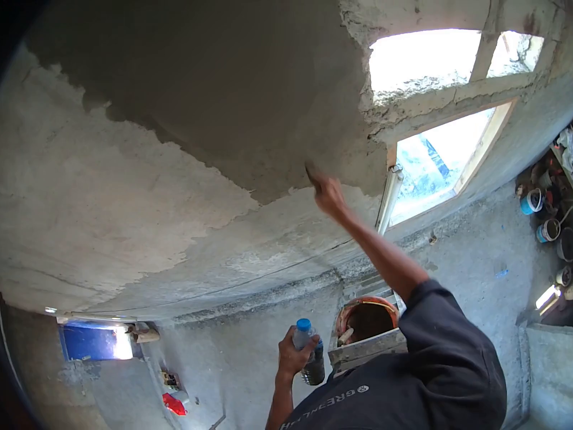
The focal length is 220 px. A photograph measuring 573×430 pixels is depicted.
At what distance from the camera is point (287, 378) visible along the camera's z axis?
39.0 cm

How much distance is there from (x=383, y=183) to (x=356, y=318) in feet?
2.194

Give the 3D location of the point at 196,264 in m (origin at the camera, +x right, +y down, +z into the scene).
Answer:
(-0.474, 0.253, 1.068)

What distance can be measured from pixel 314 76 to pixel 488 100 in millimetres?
694

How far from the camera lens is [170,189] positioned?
529 millimetres

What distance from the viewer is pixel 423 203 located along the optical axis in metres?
1.584

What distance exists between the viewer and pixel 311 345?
422 millimetres

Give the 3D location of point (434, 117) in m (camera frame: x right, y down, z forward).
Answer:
(0.464, -0.317, 0.537)

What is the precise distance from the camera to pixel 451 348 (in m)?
0.175

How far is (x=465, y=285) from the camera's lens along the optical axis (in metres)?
1.821

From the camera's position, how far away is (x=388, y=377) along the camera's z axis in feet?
0.831

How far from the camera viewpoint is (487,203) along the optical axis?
6.338ft

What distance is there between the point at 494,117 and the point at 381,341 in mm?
1154

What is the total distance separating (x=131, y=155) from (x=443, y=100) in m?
0.814

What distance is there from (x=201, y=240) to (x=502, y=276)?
10.269 feet

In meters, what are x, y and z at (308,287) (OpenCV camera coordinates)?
(0.253, 0.876, 2.566)

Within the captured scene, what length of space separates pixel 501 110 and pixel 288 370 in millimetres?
1274

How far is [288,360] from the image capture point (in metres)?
0.408
